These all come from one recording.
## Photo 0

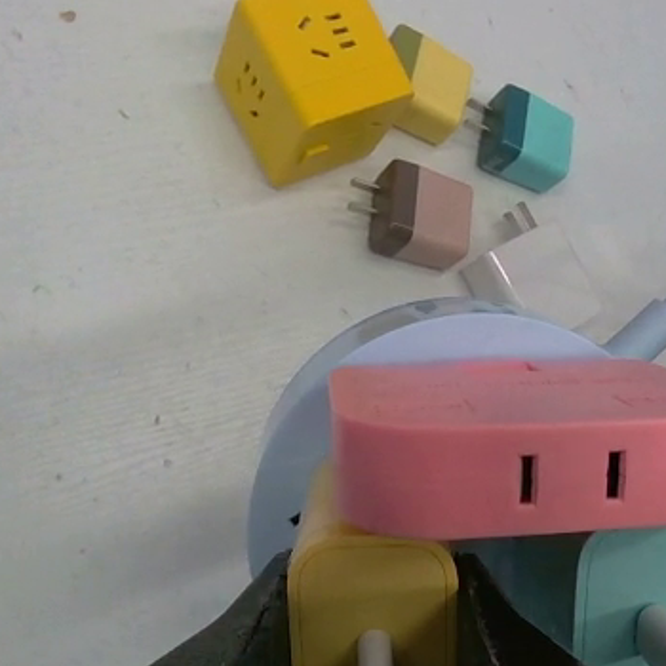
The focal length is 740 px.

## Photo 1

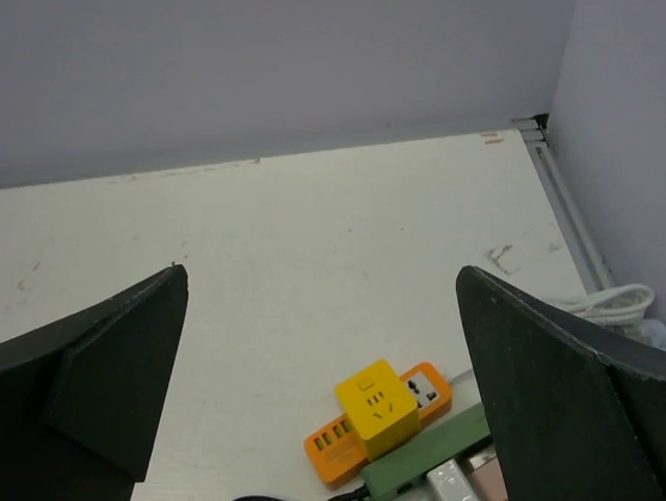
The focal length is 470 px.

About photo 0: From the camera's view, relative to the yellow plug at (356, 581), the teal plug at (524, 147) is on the right.
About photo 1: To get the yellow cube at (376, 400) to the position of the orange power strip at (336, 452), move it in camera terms 4 cm to the left, 6 cm down and 3 cm forward.
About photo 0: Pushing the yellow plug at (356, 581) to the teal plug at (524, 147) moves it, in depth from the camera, farther
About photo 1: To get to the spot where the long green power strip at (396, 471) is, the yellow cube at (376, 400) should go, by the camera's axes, 2 cm to the right, 7 cm down and 0 cm back.
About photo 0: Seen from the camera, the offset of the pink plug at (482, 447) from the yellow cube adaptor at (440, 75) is 0 cm to the right, 18 cm down and 27 cm back.
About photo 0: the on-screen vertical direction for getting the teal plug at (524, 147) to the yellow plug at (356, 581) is down
